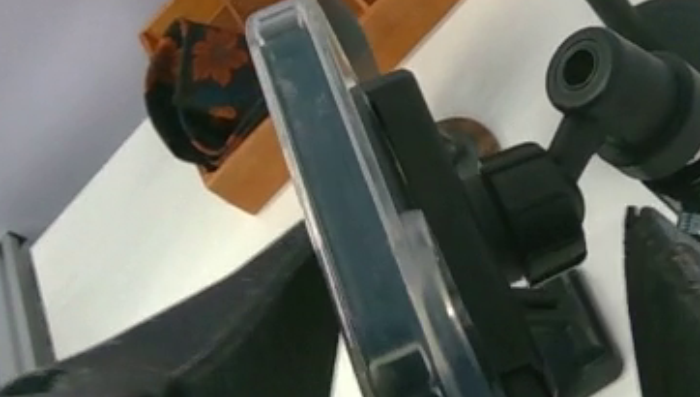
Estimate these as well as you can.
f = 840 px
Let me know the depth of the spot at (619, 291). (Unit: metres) 0.418 m
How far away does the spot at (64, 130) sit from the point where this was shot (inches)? 34.2 in
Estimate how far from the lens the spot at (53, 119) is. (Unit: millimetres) 857 mm
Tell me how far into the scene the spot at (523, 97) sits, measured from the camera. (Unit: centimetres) 52.1 cm
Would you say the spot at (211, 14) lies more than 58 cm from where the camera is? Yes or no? yes
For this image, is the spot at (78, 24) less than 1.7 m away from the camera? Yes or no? yes
